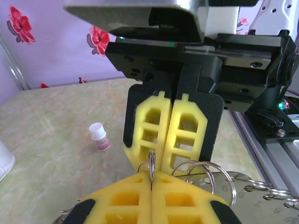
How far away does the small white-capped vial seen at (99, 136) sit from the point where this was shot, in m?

It's 0.34 m away.

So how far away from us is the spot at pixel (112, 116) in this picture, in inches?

18 in.

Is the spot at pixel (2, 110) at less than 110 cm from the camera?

yes

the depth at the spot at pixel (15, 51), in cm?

It's 68 cm away.

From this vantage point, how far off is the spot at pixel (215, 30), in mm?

I'd estimate 110 mm.

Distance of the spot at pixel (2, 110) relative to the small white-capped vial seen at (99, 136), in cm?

It comes to 46 cm.

